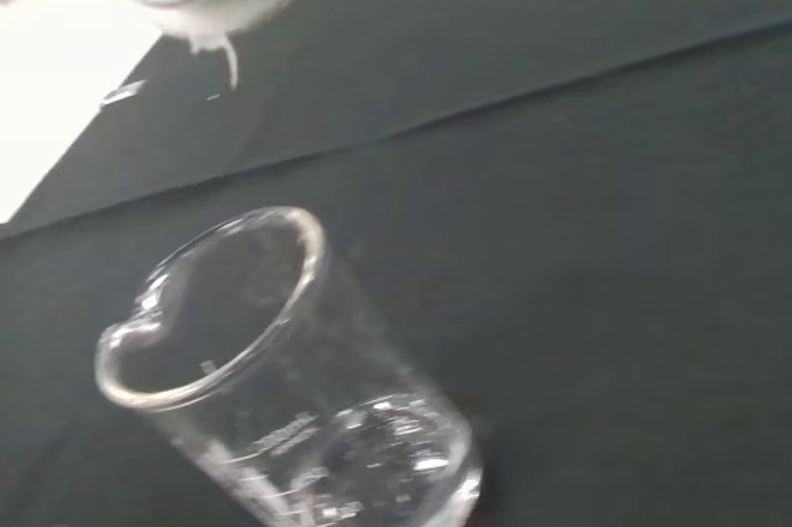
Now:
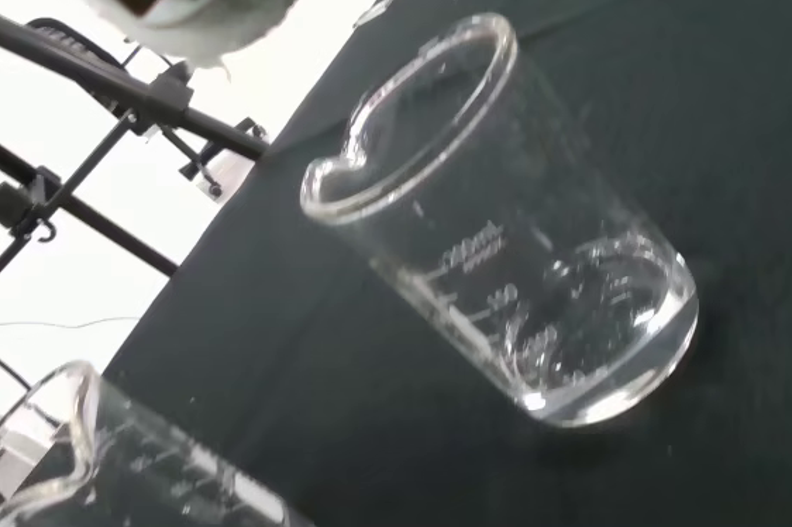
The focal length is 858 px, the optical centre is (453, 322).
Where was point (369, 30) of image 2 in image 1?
[119, 113]
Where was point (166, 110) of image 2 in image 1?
out of view
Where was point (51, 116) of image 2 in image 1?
out of view
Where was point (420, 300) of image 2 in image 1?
[222, 476]
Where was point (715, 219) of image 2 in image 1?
[487, 376]
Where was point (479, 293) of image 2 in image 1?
[285, 473]
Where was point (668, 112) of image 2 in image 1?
[439, 262]
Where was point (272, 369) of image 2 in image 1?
[15, 501]
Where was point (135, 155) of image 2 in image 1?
out of view
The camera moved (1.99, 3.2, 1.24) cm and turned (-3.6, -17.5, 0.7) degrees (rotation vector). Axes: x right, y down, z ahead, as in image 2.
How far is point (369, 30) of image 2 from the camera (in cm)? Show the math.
In image 1: (119, 113)
Lens distortion: small
With the camera's turn undone = (119, 113) rotated by (3.6, 17.5, -0.7) degrees = (391, 73)
Parallax in y = 73 - 30 = 43 px
Pixels from centre = 73 - 322 = -249 px
Depth = (focal length * move down - pixels from centre * move ahead) / parallax = (858 * 3.2 - (-249) * 1.24) / 43 = (2745.6 - (-308.76)) / 43 = 3054.36 / 43 = 71.0 cm
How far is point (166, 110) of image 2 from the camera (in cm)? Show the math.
In image 1: out of view, so can't triangulate
Depth: about 68.9 cm
